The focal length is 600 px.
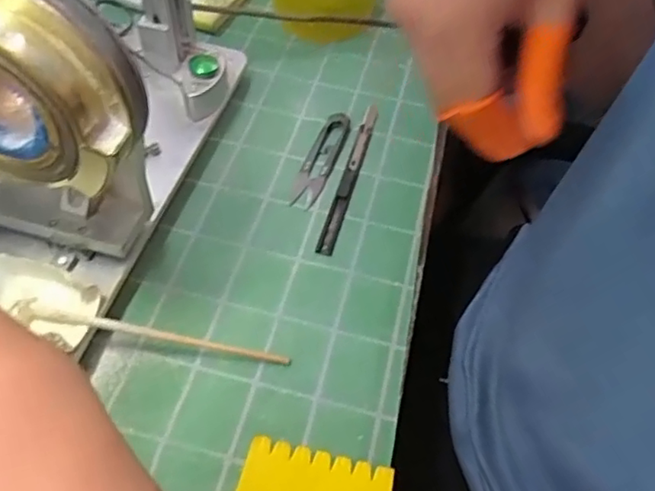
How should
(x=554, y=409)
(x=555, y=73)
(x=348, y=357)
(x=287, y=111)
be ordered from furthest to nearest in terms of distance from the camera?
(x=287, y=111) → (x=348, y=357) → (x=554, y=409) → (x=555, y=73)

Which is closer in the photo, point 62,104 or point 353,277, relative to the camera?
point 62,104

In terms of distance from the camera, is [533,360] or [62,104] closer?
[62,104]

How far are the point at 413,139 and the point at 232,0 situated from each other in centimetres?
23.1

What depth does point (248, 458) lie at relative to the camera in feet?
1.06

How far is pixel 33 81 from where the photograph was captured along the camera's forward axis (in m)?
0.26

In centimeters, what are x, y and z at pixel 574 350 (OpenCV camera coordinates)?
(13.4, 5.7, 32.4)

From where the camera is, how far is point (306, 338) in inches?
15.12

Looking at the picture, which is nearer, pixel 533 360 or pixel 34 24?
pixel 34 24

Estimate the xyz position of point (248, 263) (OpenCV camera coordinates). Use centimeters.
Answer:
(-5.5, 1.2, 41.6)

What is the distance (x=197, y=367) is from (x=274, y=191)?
0.15m

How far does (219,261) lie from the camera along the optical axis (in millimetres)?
415

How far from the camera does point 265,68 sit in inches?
20.85

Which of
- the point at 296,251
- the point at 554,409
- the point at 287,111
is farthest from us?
the point at 287,111

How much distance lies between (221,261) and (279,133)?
133 millimetres

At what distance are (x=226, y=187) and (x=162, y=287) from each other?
9.6 centimetres

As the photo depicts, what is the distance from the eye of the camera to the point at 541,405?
1.155ft

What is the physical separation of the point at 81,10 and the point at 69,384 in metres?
0.16

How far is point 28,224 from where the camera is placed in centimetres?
37.9

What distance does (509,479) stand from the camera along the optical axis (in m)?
0.40

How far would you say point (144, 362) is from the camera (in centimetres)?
36.7

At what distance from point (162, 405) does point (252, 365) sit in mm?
57

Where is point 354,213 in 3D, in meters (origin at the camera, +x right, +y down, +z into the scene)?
(0.020, -0.024, 0.445)
